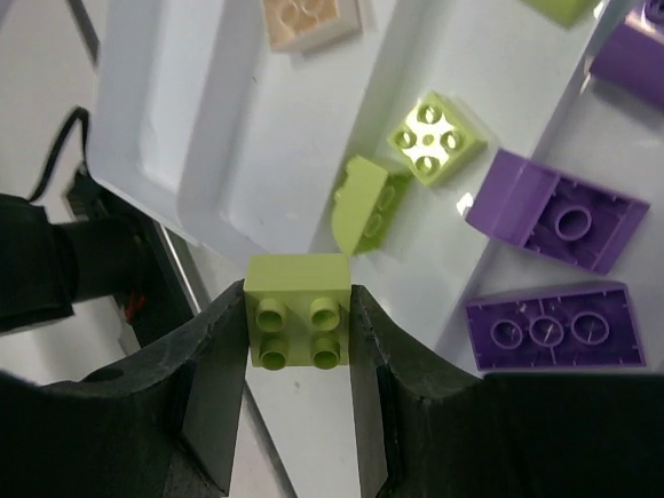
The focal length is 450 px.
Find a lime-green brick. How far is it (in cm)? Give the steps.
Position in the image: (298, 293)
Edge pixels: (297, 254), (297, 365)
Size in the image = 365 - 254 = 111 px
Actual size ≈ 3.6 cm
Distance = focal length × actual size / size in the image = 450 × 3.6 / 111 = 14.6 cm
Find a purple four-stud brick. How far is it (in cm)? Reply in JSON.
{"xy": [633, 61], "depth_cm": 14.5}
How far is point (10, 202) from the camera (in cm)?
28.5
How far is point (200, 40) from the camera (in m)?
0.314
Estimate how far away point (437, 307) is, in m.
0.236
